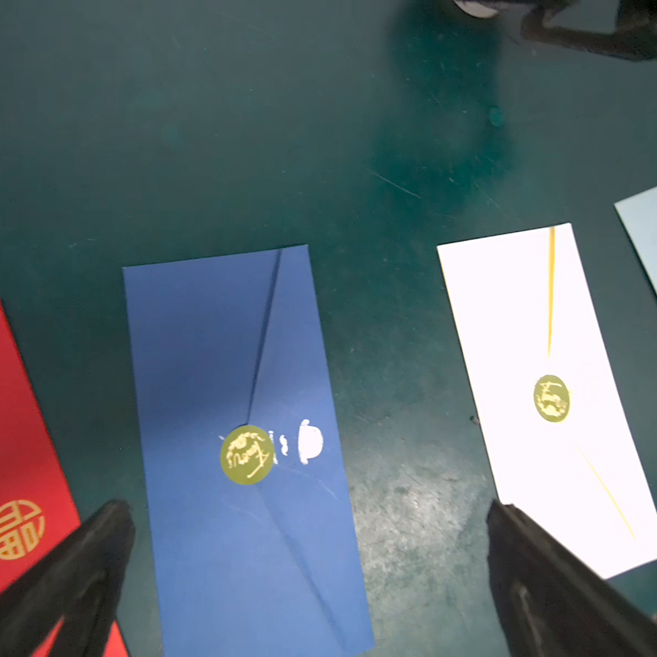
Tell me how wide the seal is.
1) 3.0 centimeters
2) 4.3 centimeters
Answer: 1) 3.0 centimeters
